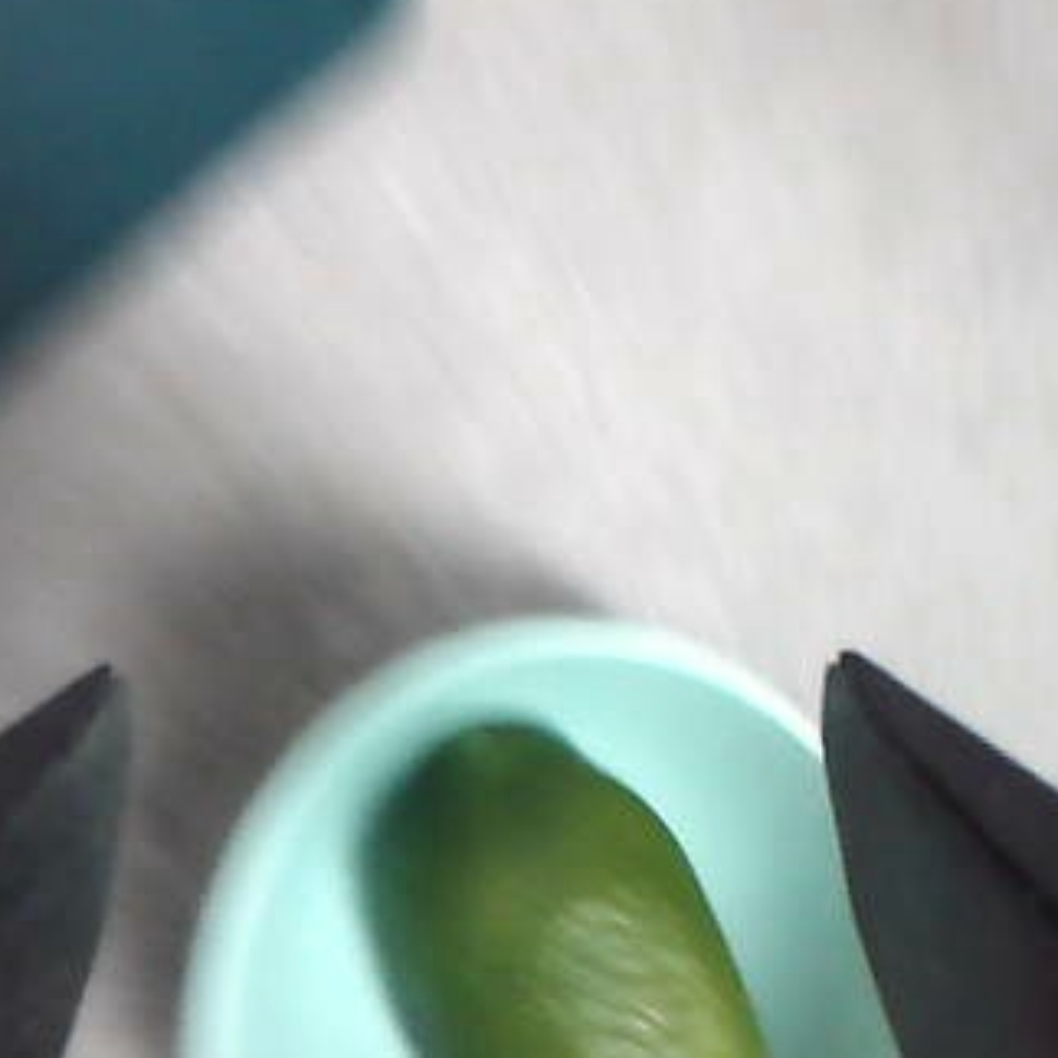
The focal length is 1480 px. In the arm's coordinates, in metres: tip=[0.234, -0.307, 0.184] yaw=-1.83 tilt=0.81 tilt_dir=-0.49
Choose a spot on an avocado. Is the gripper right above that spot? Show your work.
Avocado: pixel (568, 951)
Going straight down, the gripper lands at: (293, 872)
Gap right in the picture: about 0.039 m
Gap up in the picture: about -0.014 m
Picture right, in the arm's axes = (cos(yaw), sin(yaw)) = (cos(-1.83), sin(-1.83)) = (-0.256, -0.967)
Picture up, in the arm's axes = (-sin(yaw), cos(yaw)) = (0.967, -0.256)
Move = gap right * picture right + gap up * picture up = 0.039 * (-0.256, -0.967) + (-0.014) * (0.967, -0.256) = (-0.024, -0.034) m
New position = tip + move = (0.234, -0.307) + (-0.024, -0.034) = (0.210, -0.341) m
Distance to move = sqrt((-0.024)^2 + (-0.034)^2) = 0.042 m
Lined up (within 0.02 m)? 0.042 >= 0.02, so no
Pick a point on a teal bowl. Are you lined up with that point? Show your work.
Teal bowl: pixel (270, 938)
Going straight down, the gripper lands at: (293, 872)
Gap right in the picture: about -0.003 m
Gap up in the picture: about -0.010 m
Picture right, in the arm's axes = (cos(yaw), sin(yaw)) = (cos(-1.83), sin(-1.83)) = (-0.256, -0.967)
Picture up, in the arm's axes = (-sin(yaw), cos(yaw)) = (0.967, -0.256)
Move = gap right * picture right + gap up * picture up = -0.003 * (-0.256, -0.967) + (-0.010) * (0.967, -0.256) = (-0.009, 0.005) m
New position = tip + move = (0.234, -0.307) + (-0.009, 0.005) = (0.225, -0.302) m
Distance to move = sqrt((-0.009)^2 + 0.005^2) = 0.010 m
Lined up (within 0.02 m)? 0.010 < 0.02, so yes
